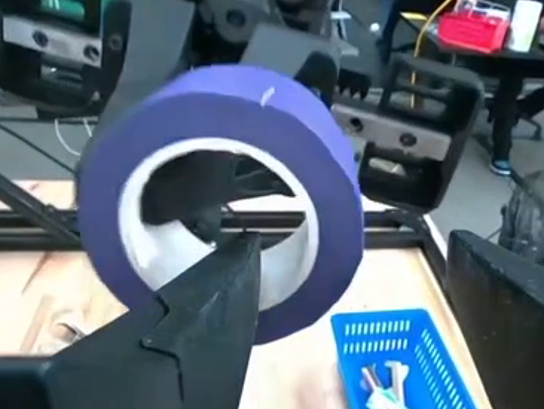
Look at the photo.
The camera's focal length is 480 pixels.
Which way does the red basket at column 473, row 30 have to go in the picture to reach the blue tape roll? Up or down?
(a) down
(b) up
a
How does the blue basket at column 381, row 336 compare with the red basket at column 473, row 30 in distance from the camera? Select closer or farther.
(a) closer
(b) farther
a
To drag the blue basket at column 381, row 336 across to the blue tape roll, does it go up or down in the image?
(a) down
(b) up
b
If the robot picked up the blue tape roll, which horizontal direction would it need to carry it to reach the red basket at column 473, row 30?
(a) left
(b) right
b
To bring the red basket at column 473, row 30 to the blue basket at column 381, row 336, should the robot move it toward the left or the right side of the image?
(a) right
(b) left
b
versus the blue tape roll, is the red basket at column 473, row 30 farther or closer in camera depth?
(a) farther
(b) closer
a
Quick check: is the red basket at column 473, row 30 narrow enough for fingers that open to 34 cm?
(a) No
(b) Yes
b
